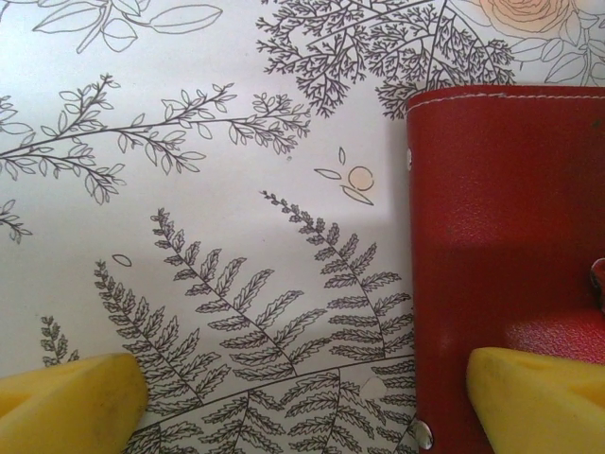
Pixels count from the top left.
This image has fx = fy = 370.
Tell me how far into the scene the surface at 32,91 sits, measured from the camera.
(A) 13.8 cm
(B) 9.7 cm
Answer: B
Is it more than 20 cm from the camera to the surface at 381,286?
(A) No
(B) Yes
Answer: A
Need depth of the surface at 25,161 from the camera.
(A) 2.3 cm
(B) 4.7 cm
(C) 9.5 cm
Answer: C
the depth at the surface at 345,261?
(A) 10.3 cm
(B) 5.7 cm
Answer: A
